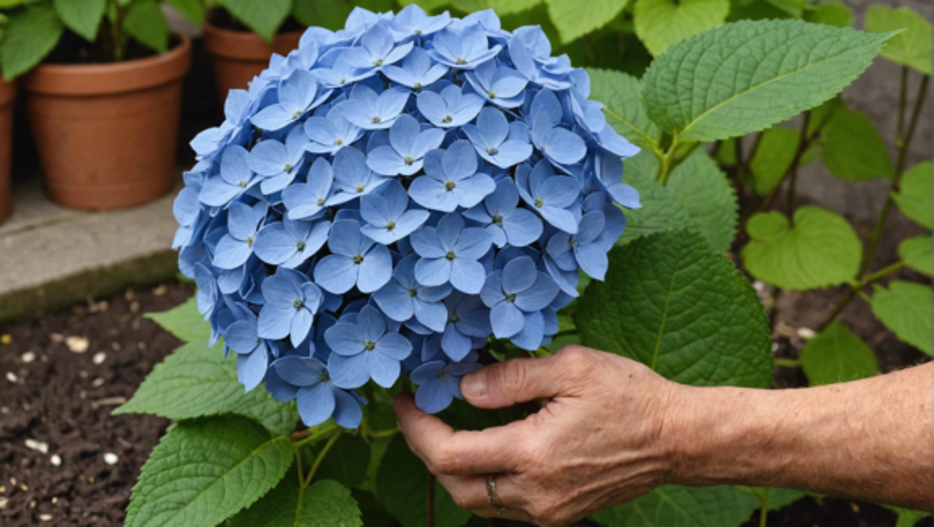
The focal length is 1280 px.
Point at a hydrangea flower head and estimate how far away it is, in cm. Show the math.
Location: (398, 206)
Edge pixels: (200, 310), (599, 102)
Apparent size = √((599 − 200)² + (310 − 102)²) = 450 px
True size ≈ 23.6 cm
Depth = focal length × true size / apparent size = 1280 × 23.6 / 450 = 67.1 cm
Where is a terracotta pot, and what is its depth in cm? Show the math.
Location: (109, 128)
Edge pixels: (47, 187), (190, 49)
Apparent size = √((190 − 47)² + (187 − 49)²) = 199 px
True size ≈ 21.9 cm
Depth = focal length × true size / apparent size = 1280 × 21.9 / 199 = 140.9 cm
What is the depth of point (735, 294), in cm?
75.2
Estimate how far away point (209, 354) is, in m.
0.829
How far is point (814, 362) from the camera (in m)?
1.130
